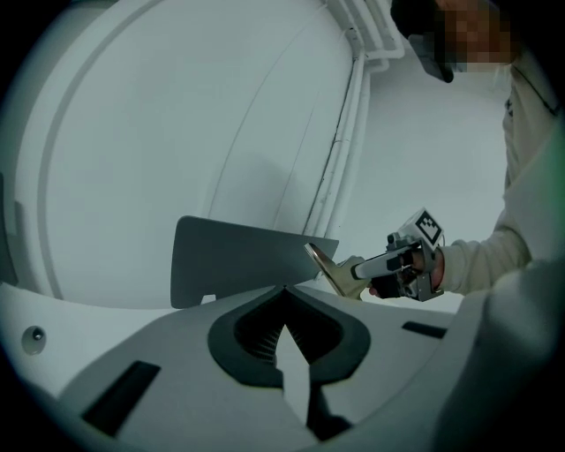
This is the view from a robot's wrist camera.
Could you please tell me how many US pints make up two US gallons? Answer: 16 US pints
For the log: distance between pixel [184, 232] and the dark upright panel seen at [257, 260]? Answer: 22.8 cm
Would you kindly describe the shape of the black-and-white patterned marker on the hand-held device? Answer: A flat square
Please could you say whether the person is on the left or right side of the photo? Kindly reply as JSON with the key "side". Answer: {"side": "right"}
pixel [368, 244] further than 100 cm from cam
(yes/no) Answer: No
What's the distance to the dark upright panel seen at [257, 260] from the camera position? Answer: 40.1 cm
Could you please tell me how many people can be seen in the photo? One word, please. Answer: One
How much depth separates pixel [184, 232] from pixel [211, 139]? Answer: 7.4 cm
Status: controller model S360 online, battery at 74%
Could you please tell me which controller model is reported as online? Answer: Model S360
